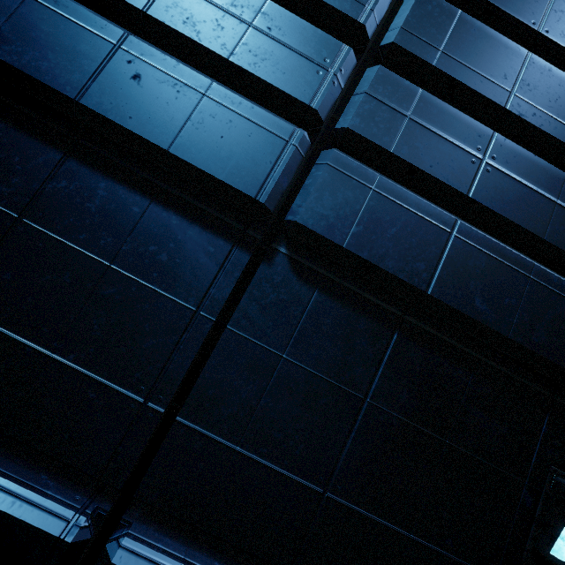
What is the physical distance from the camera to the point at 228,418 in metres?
2.12

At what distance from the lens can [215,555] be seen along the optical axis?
2.04m

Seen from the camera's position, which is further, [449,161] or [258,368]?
[449,161]

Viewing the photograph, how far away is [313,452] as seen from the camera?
7.08 feet

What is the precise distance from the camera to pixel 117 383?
2.06m

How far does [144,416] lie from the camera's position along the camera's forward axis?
2055mm

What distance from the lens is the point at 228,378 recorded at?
7.07 ft

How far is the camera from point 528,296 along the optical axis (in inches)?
90.7

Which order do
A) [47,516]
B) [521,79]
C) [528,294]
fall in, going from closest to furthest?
[47,516], [528,294], [521,79]

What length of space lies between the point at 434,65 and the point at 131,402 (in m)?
3.72

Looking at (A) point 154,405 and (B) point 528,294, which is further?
(B) point 528,294

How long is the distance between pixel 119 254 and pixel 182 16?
6.47 ft

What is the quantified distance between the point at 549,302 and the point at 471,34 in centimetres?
248

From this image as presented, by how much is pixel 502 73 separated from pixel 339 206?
205 centimetres

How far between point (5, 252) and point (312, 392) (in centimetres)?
253

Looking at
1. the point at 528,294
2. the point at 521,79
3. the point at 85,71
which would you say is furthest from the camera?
the point at 521,79

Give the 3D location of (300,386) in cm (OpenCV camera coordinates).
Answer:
(14, 81, 221)

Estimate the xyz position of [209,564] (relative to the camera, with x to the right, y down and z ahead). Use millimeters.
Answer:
(-503, 1949, 1952)

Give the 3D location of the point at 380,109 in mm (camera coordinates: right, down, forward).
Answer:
(824, -1452, 2365)

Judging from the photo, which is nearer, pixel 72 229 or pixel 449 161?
pixel 72 229

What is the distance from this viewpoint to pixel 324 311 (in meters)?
2.31

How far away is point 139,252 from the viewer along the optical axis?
2.20 metres

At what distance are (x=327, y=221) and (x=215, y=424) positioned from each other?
1750mm
